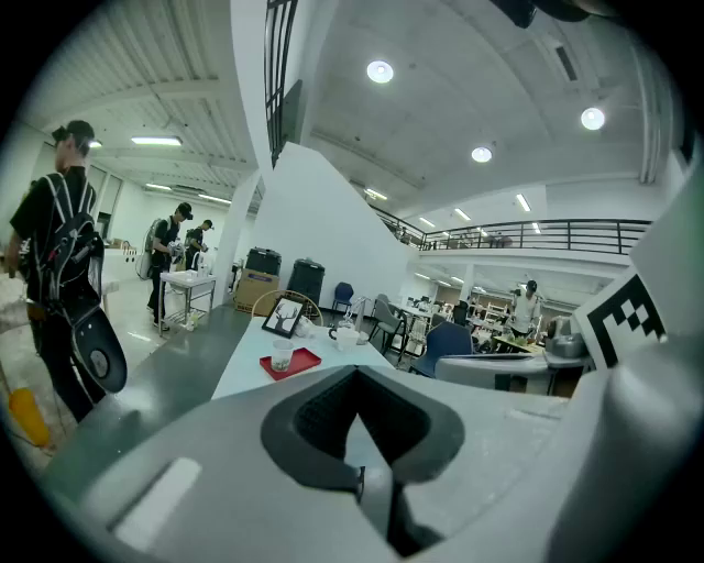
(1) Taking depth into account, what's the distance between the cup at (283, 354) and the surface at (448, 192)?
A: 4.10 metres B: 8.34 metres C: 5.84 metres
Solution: C
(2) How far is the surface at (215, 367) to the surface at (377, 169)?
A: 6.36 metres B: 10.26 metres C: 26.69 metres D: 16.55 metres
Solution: A
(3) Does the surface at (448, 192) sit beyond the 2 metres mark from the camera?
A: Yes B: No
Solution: A
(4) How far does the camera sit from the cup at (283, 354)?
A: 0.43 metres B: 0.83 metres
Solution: A
